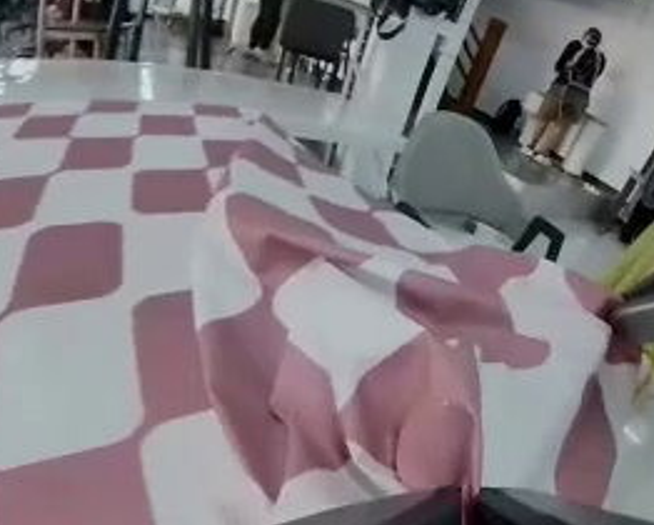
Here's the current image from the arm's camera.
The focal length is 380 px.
[request] Estimate the camera's range to pixel x=525, y=223. Measure in centimeters.
[reply] 102.1 cm, roughly.
[request] For this image, is the camera closer to pixel x=527, y=221 or not, when compared with pixel x=203, y=493?
[reply] Nope.
[request] Range to pixel x=592, y=131? Measure in centimeters.
[reply] Looks like 349.6 cm.
[request] Pick the nearer of pixel x=552, y=136 and pixel x=250, y=11.
[reply] Pixel x=552, y=136 is the nearer one.
[request] What's the distance to pixel x=133, y=301 from the camera position? Measure in centimeters.
[reply] Its depth is about 21.5 cm.
[request] Measure the straight-line distance from pixel x=552, y=136 to pixel x=592, y=131. Measure in centimeters.
[reply] Just about 48.6 cm.
[request] Measure the straight-line distance from pixel x=527, y=221 to pixel x=525, y=223. Measure in centimeters.
[reply] Somewhere around 1.1 cm.
[request] How far is pixel x=133, y=301 to pixel x=250, y=11? Measure in centimeters.
[reply] About 550.3 cm, straight-line.
